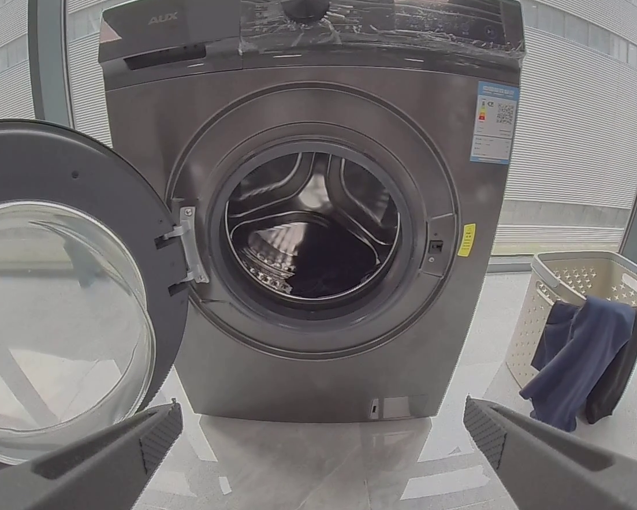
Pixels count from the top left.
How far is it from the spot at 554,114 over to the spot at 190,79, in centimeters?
Roughly 147.5 cm in a straight line.
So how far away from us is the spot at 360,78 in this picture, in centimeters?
33.8 cm.
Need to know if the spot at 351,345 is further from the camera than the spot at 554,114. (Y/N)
N.
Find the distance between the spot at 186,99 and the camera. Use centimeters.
34.9 cm from the camera.
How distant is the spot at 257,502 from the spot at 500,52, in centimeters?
About 85.6 cm.
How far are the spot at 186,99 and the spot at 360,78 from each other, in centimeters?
22.8 cm or so.
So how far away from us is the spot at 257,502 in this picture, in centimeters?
Somewhere near 48.6 cm.
